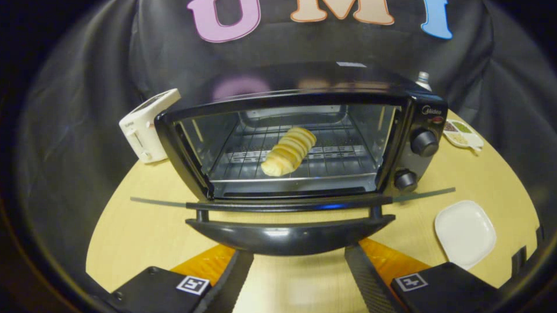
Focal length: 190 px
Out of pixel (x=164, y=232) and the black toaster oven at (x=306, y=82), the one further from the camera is pixel (x=164, y=232).
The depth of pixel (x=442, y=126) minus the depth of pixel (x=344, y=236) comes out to 71 millimetres.
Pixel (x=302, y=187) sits 279 millimetres from the camera.
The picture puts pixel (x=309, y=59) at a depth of 581 millimetres.
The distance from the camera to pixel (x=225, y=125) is 335 millimetres.
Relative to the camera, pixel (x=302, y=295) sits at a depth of 176 millimetres.
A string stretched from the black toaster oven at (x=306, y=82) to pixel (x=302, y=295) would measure 300 millimetres.
